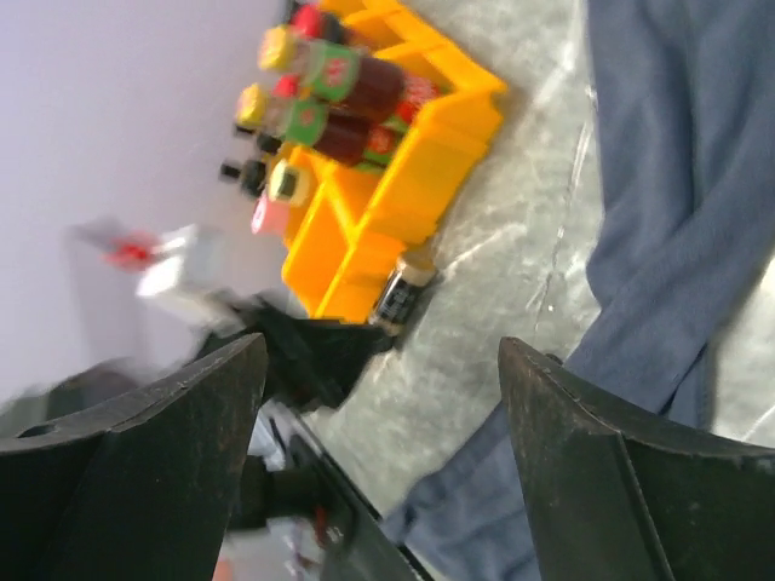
In the left-right direction, how far is the grey-blue cloth at (684,67) from the fingers?
Right 6.8 inches.
What is the projected distance from the fingertips to the yellow tray at (361,218) along the approach direction?
10.6 inches.
Give the depth of the grey-blue cloth at (684,67) relative to the camera.
10.9 inches.
What's the sideways correction so the jaws line up with the yellow tray at (361,218)?
Left 1.2 inches.
